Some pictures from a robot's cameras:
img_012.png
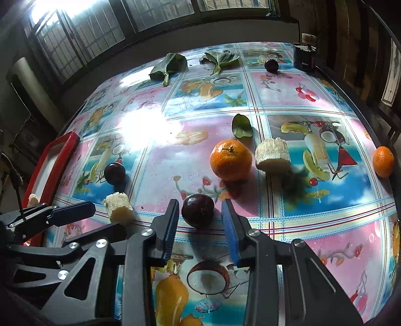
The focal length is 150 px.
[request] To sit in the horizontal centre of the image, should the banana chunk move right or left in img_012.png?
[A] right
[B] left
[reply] [B]
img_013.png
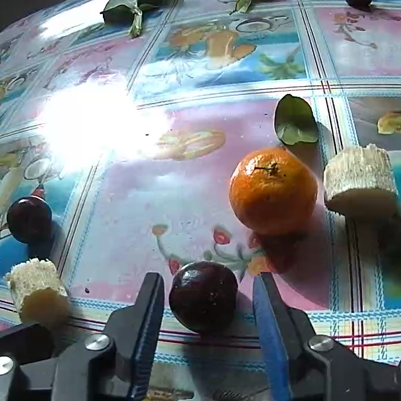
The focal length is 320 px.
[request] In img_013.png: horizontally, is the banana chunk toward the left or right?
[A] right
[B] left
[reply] [A]
